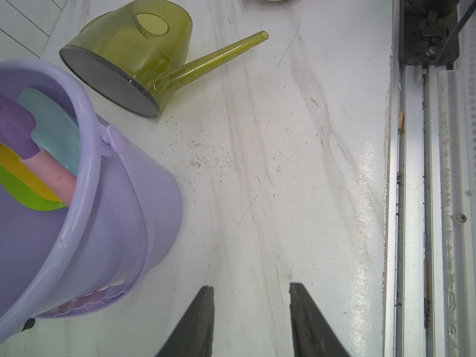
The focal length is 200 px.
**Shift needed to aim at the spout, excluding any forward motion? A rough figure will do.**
58 mm left and 94 mm up.

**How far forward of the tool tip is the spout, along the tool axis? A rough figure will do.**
Roughly 248 mm.

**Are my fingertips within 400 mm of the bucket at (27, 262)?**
Yes.

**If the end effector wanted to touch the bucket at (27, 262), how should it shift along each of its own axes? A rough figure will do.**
236 mm left, 85 mm down and 94 mm forward.

